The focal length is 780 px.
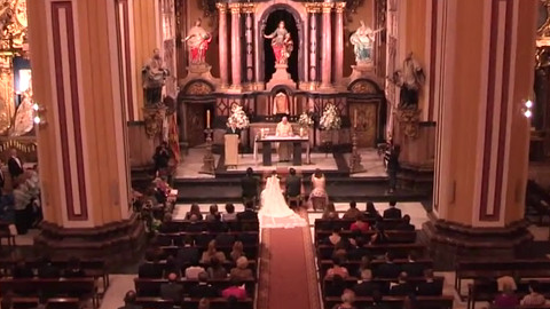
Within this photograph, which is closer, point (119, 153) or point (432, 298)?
point (432, 298)

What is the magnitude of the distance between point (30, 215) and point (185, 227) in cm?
438

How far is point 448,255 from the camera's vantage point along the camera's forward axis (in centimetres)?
1492

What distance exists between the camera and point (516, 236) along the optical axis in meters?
14.7

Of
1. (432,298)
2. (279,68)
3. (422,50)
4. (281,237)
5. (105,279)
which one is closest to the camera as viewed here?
(432,298)

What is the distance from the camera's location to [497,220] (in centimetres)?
1463

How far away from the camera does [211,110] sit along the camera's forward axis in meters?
27.4

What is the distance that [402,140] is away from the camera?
21.7 metres

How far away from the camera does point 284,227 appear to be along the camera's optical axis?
59.1 feet

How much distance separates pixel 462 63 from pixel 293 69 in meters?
14.8

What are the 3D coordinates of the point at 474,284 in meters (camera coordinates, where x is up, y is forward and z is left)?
(-2.13, 12.70, -3.27)

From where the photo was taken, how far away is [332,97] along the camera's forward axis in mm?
26858

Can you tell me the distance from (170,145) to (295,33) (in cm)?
718

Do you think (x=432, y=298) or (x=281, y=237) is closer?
(x=432, y=298)

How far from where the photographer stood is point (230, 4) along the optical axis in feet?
87.7

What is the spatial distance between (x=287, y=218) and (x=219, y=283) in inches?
238

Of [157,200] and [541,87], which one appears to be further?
[541,87]

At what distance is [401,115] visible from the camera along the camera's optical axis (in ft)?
69.2

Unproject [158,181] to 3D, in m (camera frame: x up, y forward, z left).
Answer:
(-0.67, 19.38, 2.88)

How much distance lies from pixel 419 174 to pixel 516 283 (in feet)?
28.9

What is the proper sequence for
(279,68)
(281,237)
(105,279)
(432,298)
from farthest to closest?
(279,68) > (281,237) > (105,279) > (432,298)

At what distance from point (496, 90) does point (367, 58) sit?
13.0m

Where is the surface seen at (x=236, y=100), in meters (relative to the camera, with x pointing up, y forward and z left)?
(1.87, 27.16, 1.32)
